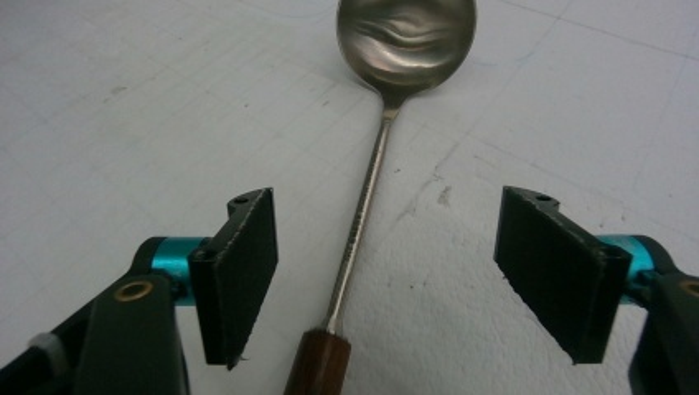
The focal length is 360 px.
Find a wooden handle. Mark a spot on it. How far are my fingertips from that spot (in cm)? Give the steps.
Where the fingertips would meet: at (377, 218), depth ≈ 11.2 cm
Wooden handle: at (317, 377), depth ≈ 10.8 cm
Forward = object depth − fingertip depth = 10.8 − 11.2 = -0.4 cm
Right of the fingertips ≈ -1.8 cm
Down from the fingertips ≈ 4.8 cm
Total distance = √(forward² + right² + down²) = √((-0.4)² + (-1.8)² + 4.8²) = 5.1 cm
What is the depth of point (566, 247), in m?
0.073
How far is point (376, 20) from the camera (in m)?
0.182
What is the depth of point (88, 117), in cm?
20.1
